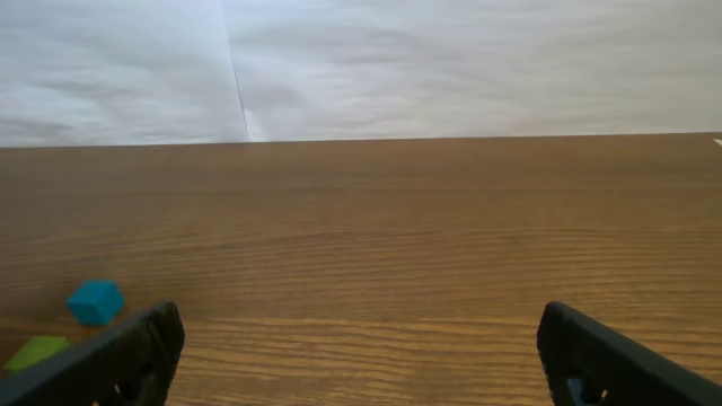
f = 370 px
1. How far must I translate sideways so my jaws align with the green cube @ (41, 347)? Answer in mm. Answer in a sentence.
I need to move sideways to line up with the green cube @ (41, 347), and the move is 230 mm left.
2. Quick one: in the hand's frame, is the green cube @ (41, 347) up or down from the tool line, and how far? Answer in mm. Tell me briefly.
It's 140 mm down in the gripper's frame.
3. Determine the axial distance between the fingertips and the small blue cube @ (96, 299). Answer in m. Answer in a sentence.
Along the gripper's pointing direction, the small blue cube @ (96, 299) lies ahead of the fingertips by 0.158 m.
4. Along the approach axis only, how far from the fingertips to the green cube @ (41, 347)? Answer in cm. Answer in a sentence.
In the gripper's forward direction, the gap from the tips to the green cube @ (41, 347) measures 10.6 cm.
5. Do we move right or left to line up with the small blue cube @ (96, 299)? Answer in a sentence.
For alignment with the small blue cube @ (96, 299), the direction of travel is left.
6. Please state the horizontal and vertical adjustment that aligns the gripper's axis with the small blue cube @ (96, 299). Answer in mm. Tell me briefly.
Move 225 mm left and 142 mm down.
